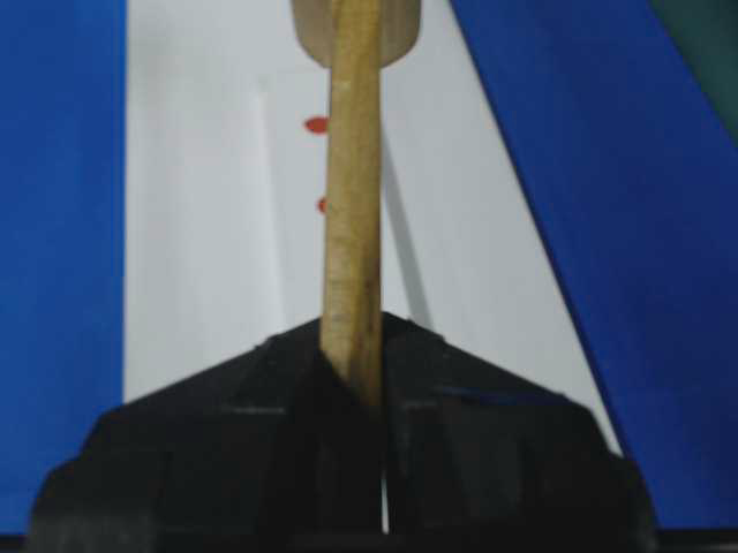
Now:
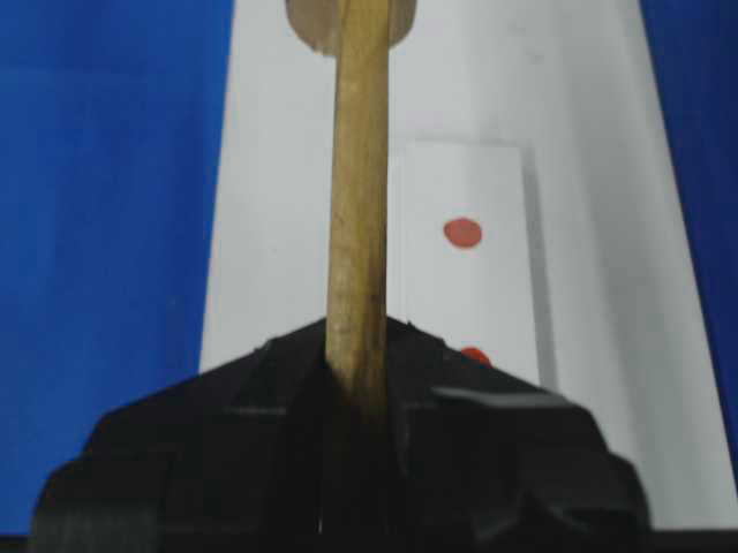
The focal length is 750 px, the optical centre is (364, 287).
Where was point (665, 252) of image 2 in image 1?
[478, 138]
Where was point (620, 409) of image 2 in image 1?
[455, 240]
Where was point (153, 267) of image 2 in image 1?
[79, 193]
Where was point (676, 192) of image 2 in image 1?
[481, 100]
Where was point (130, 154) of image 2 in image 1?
[53, 123]
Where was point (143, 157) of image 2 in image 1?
[63, 123]
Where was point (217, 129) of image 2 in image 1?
[121, 99]
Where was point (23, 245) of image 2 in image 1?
out of view
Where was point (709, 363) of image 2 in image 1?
[519, 203]
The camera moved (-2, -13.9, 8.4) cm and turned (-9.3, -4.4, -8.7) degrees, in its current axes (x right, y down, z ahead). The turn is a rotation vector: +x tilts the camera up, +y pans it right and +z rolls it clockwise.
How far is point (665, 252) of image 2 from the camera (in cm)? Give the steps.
Match in image 1: (478, 138)
Lens distortion: small
With the camera's turn undone = (478, 138) rotated by (9.3, 4.4, 8.7) degrees = (577, 28)
Shift in y = 28 - 252 = -224 px
Pixels from centre = 28 - 287 = -259 px
Depth = (focal length · move down - pixels from centre · move ahead) / shift = (750 · (-13.9) - (-259) · 8.4) / (-224) = (-10425 - (-2175.6)) / (-224) = -8249.4 / (-224) = 36.8 cm
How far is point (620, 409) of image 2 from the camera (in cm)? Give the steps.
Match in image 1: (455, 240)
Lens distortion: small
With the camera's turn undone = (455, 240) rotated by (9.3, 4.4, 8.7) degrees = (533, 134)
Shift in y = 134 - 409 = -275 px
Pixels from centre = 134 - 287 = -153 px
Depth = (focal length · move down - pixels from centre · move ahead) / shift = (750 · (-13.9) - (-153) · 8.4) / (-275) = (-10425 - (-1285.2)) / (-275) = -9139.8 / (-275) = 33.2 cm
